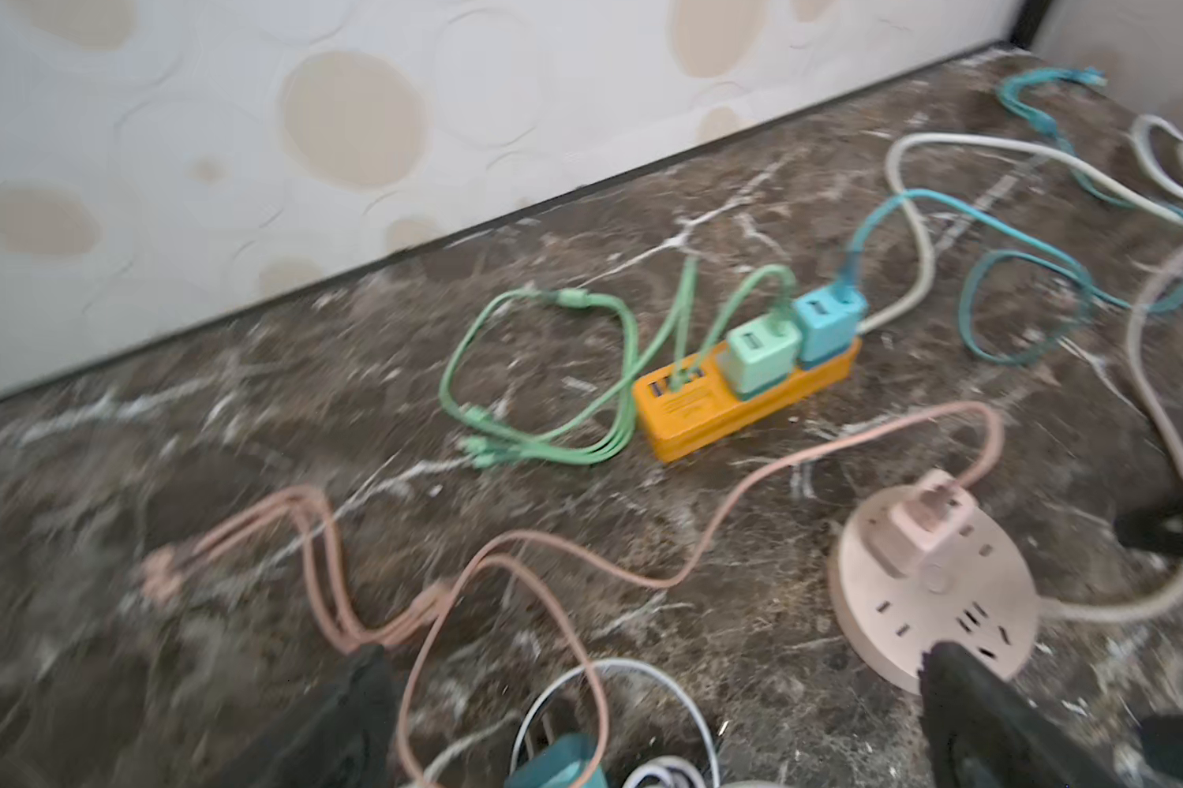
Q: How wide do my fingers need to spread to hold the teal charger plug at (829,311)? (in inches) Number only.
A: 1.7
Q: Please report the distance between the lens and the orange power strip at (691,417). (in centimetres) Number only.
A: 34.2
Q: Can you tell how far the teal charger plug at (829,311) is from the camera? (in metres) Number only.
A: 0.323
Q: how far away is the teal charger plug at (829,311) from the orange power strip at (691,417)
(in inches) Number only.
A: 4.1
